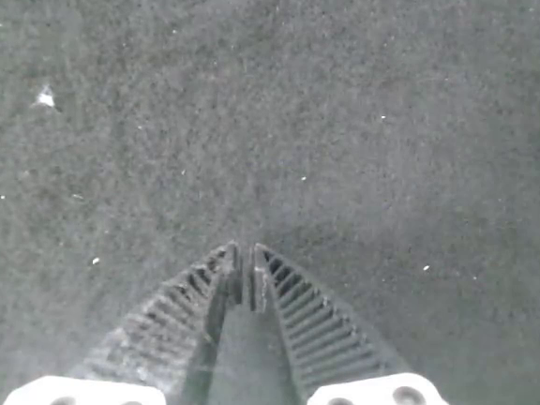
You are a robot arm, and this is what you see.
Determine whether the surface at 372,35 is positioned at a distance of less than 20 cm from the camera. yes
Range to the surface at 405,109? 13.6 cm
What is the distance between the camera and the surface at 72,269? 13.5 cm
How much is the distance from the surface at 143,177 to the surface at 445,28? 10.8 cm
